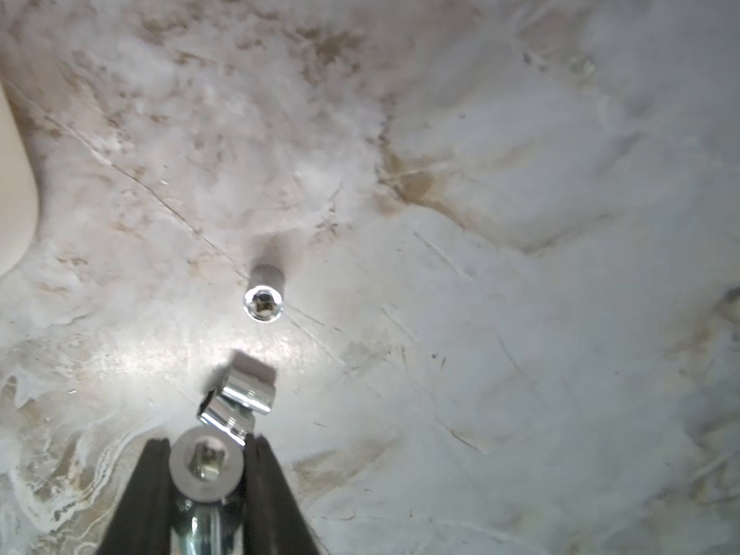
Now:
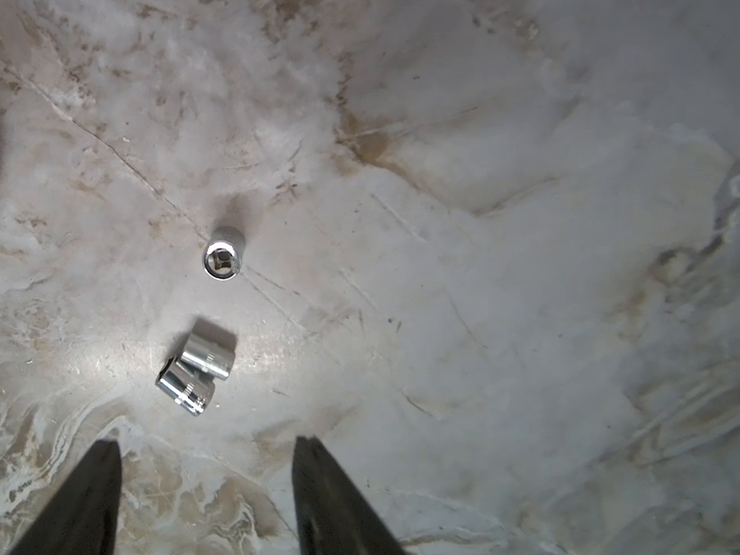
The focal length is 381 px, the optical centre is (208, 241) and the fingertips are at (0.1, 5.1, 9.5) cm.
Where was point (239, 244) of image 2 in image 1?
[279, 282]
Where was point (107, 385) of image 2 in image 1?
[147, 415]
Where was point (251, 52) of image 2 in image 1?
[290, 95]
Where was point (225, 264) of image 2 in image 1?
[266, 306]
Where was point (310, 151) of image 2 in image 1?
[351, 191]
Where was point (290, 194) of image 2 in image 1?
[330, 233]
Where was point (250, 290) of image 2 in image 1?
[290, 326]
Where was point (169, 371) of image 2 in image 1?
[211, 406]
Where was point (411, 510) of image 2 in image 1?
[456, 540]
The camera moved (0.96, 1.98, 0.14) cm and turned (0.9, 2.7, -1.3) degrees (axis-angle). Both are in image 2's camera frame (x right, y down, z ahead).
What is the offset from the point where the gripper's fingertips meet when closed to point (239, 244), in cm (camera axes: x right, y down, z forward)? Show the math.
Match in image 1: (279, 282)
Lens distortion: small
Without the rotation = (279, 282) rotated by (-0.9, -2.7, 1.3) degrees = (260, 289)
Parallax in y = 289 − 244 = 45 px
Pixels from centre = 289 − 241 = 48 px
Depth = (focal length × move down − pixels from centre × move ahead) ÷ parallax = (381 × 1.98 − 48 × 0.14) ÷ 45 = (754.38 − 6.72) ÷ 45 = 747.66 ÷ 45 = 16.6 cm
Right of the camera = (x − centre x) × depth ÷ focal length = (239 − 208) × 16.6 ÷ 381 = 1.4 cm
Down from the camera = (y − centre y) × depth ÷ focal length = (244 − 241) × 16.6 ÷ 381 = 0.1 cm
From the fingertips = (right, down, depth) − fingertips = (1.4, 0.1, 16.6) − (0.1, 5.1, 9.5) = (1.3, -5.0, 7.1) cm
Would the fingertips close on that exact spot? no
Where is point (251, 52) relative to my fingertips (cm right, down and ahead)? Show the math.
Match in image 1: (290, 95)
Lens distortion: small
Without the rotation = (290, 95) rotated by (-0.9, -2.7, 1.3) degrees = (274, 105)
Parallax in y = 105 − 52 = 53 px
Pixels from centre = 105 − 241 = -136 px
Depth = (focal length × move down − pixels from centre × move ahead) ÷ parallax = (381 × 1.98 − (-136) × 0.14) ÷ 53 = (754.38 − (-19.04)) ÷ 53 = 773.42 ÷ 53 = 14.6 cm
Right of the camera ≈ 1.7 cm
Down from the camera ≈ -6.8 cm
From the fingertips = (right, down, depth) − fingertips = (1.7, -6.8, 14.6) − (0.1, 5.1, 9.5) = (1.6, -11.9, 5.1) cm
Would the fingertips close on that exact spot? no
